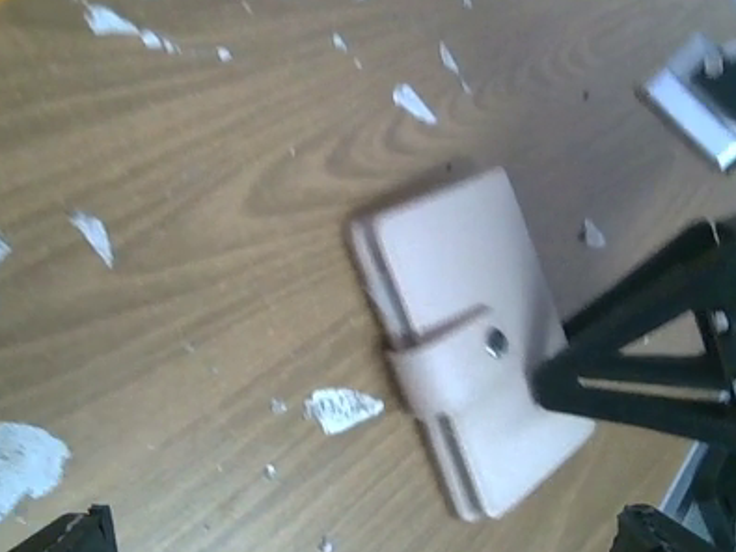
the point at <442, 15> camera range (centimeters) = 29
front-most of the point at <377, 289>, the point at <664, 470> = point at <377, 289>
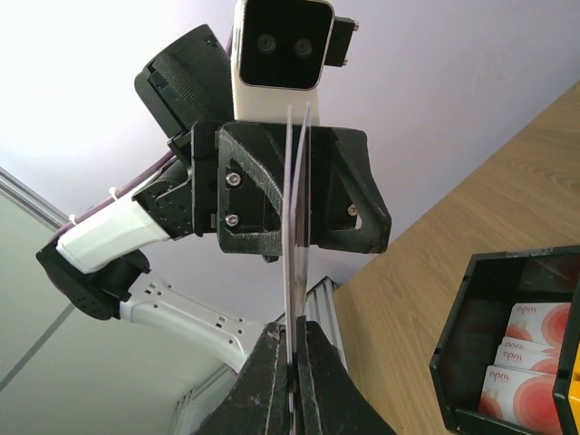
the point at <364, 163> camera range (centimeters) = 16
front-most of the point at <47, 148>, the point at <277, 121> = point at <277, 121>
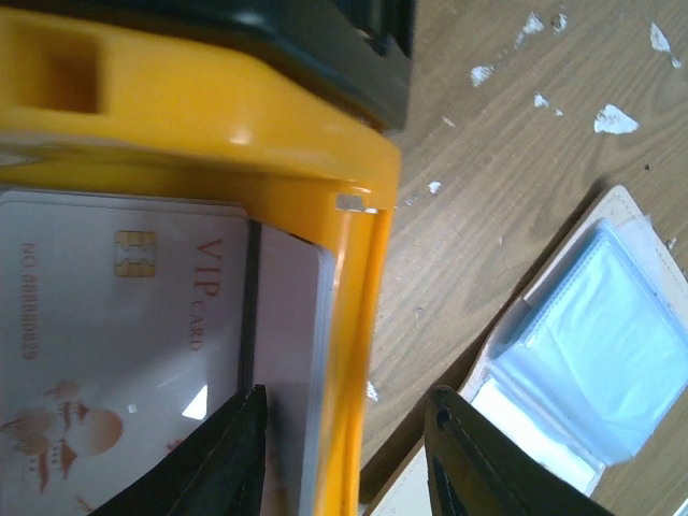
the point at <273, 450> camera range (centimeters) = 9
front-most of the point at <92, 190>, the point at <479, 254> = point at <92, 190>
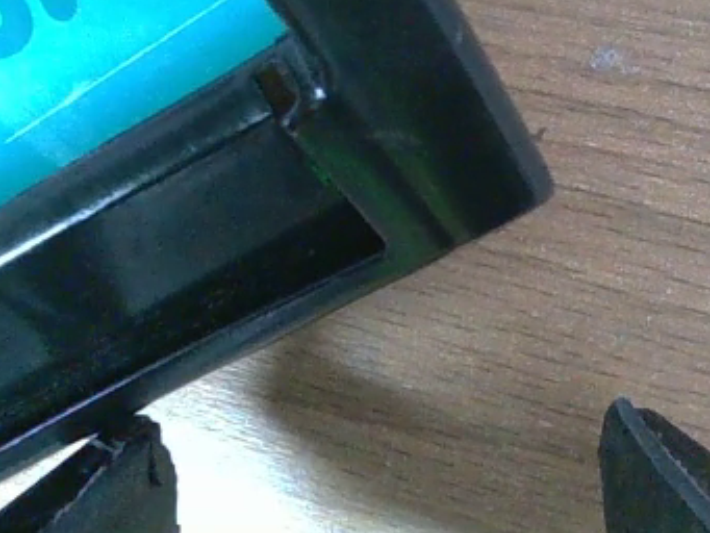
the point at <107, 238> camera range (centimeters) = 7
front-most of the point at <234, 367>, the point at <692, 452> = point at <692, 452>
